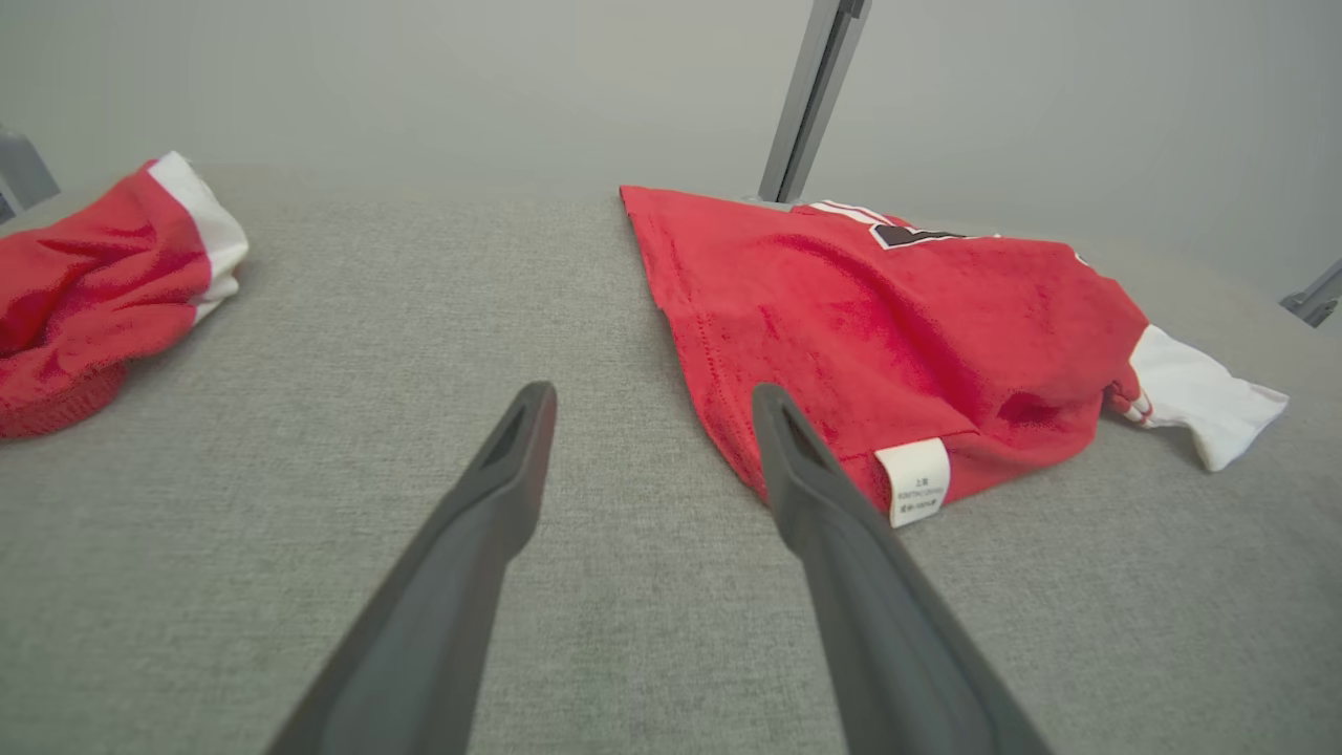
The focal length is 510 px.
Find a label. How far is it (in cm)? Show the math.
Pixel: (915, 462)
Edge pixels: (909, 444), (925, 517)
Size in pixels = sqrt((925 - 909)**2 + (517 - 444)**2) = 75 px
Actual size ~ 2.8 cm
Distance from the camera = focal length * actual size / size in pixels = 510 * 2.8 / 75 = 19.0 cm
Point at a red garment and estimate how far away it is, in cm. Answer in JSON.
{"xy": [929, 333], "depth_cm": 23.6}
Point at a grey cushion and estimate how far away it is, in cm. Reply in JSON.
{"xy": [212, 515], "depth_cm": 16.9}
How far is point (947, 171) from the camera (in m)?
0.709
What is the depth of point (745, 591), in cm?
17.7
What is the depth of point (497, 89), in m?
0.612
